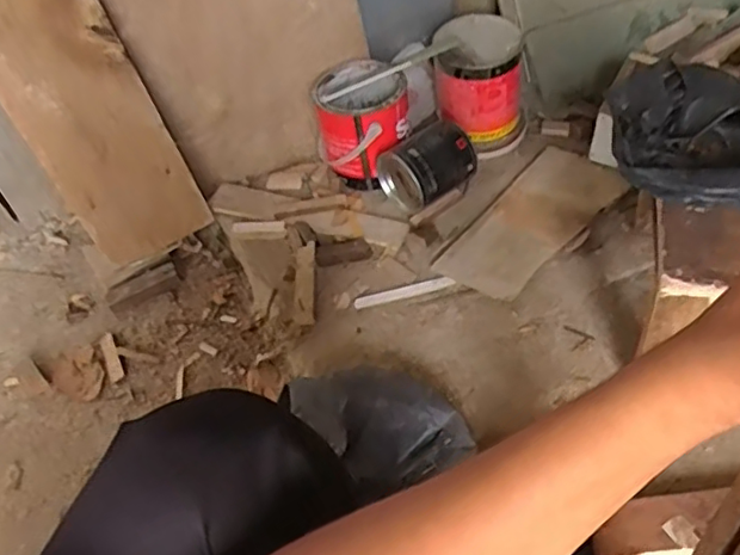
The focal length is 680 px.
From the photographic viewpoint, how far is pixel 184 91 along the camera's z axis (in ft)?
3.72

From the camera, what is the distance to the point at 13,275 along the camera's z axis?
120.6cm

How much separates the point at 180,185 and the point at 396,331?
1.434 ft

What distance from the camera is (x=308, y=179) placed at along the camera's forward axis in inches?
47.34

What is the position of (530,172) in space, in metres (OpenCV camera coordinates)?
(0.269, -0.175, 1.124)

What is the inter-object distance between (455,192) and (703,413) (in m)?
0.87

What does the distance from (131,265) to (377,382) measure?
522 mm

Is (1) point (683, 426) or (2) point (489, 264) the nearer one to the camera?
(1) point (683, 426)

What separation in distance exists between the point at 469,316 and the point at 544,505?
0.69m

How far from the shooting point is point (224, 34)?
112.2cm

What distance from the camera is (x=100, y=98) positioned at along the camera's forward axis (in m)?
1.06

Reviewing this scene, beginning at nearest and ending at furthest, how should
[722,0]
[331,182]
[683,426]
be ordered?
[683,426], [331,182], [722,0]

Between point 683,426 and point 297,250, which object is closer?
point 683,426

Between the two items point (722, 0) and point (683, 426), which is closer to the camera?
point (683, 426)

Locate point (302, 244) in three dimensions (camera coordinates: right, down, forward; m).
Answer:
(-0.102, -0.051, 1.060)

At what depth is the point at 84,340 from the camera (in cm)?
108.4

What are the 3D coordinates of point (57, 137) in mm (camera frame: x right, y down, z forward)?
(-460, -206, 1057)

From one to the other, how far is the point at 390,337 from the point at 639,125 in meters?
0.42

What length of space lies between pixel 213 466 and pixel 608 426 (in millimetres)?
179

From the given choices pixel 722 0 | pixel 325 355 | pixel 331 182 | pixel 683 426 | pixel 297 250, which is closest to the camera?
pixel 683 426

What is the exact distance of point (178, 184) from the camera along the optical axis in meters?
1.11

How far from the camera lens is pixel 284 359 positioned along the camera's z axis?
0.97m

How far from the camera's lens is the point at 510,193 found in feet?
3.58
